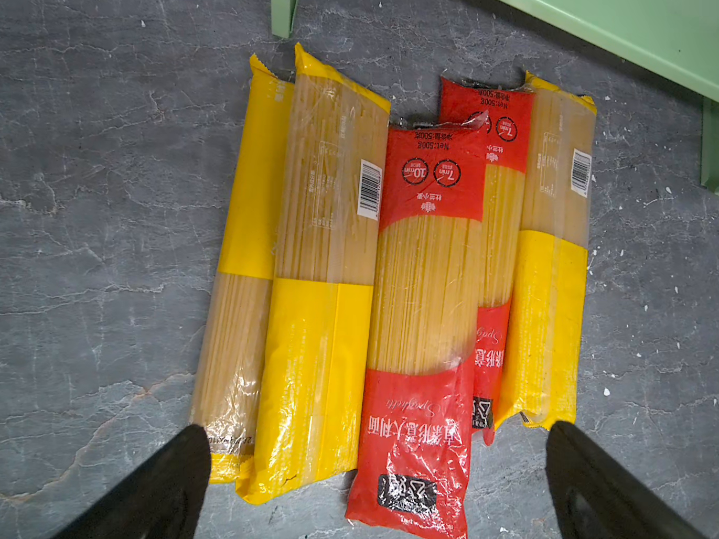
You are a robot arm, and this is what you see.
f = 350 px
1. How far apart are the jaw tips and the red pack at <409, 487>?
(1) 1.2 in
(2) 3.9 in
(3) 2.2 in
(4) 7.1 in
4
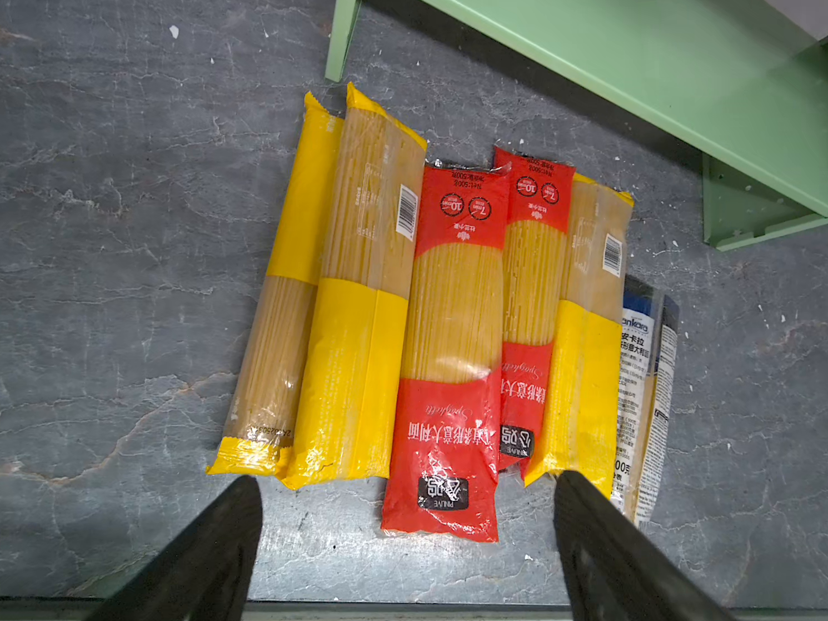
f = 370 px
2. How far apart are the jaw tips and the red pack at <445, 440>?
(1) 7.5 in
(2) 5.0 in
1
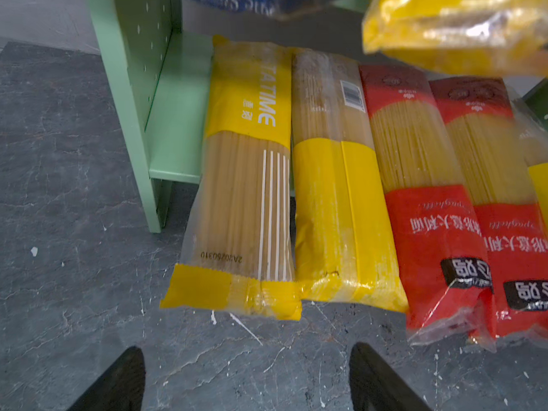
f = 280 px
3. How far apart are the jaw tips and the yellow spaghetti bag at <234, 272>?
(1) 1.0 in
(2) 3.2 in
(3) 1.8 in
2
